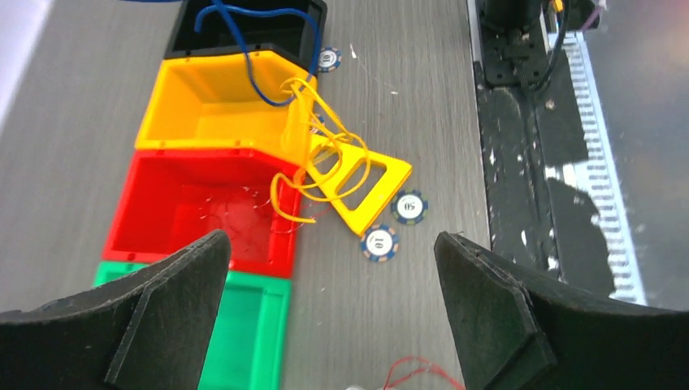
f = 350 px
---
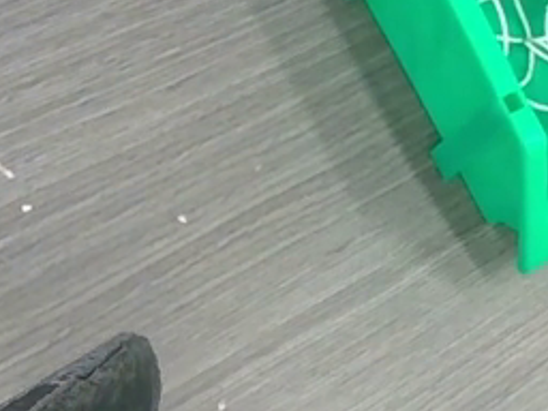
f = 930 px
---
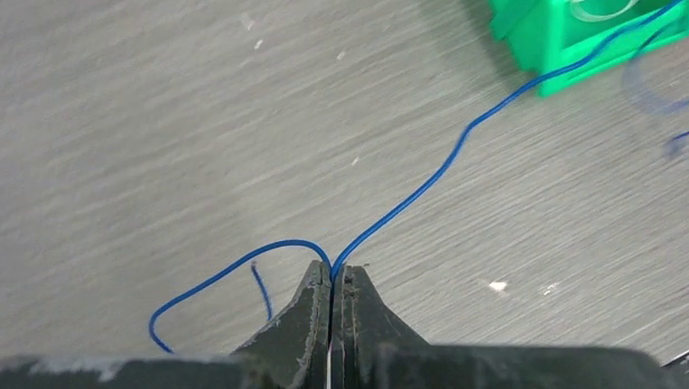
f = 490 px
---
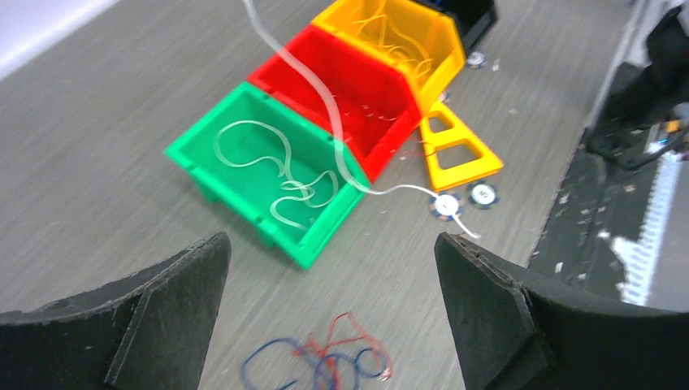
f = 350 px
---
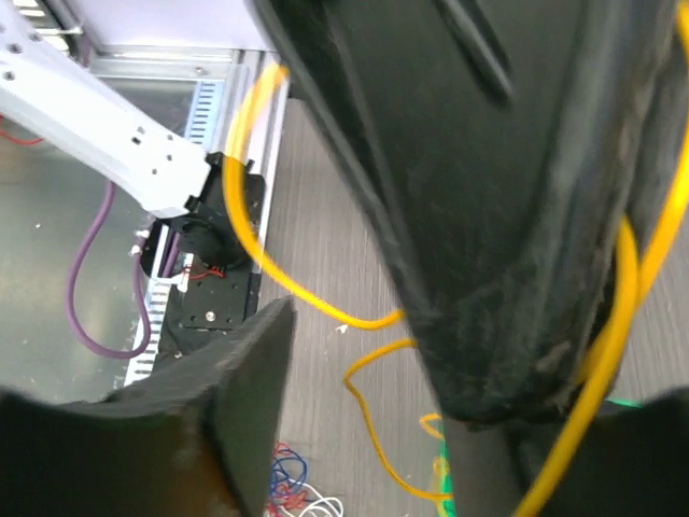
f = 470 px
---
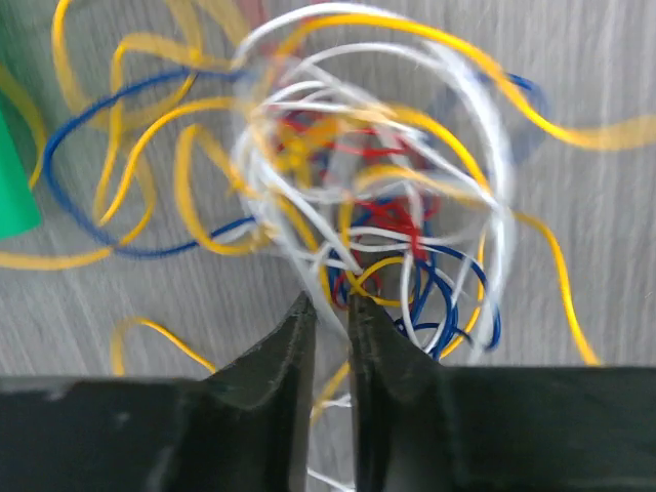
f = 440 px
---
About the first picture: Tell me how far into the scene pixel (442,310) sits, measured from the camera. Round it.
~35 cm
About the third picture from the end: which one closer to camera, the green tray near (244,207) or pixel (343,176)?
the green tray near (244,207)
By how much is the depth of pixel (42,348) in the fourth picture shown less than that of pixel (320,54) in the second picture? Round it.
34 cm
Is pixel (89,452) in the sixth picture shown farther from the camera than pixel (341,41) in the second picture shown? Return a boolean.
false
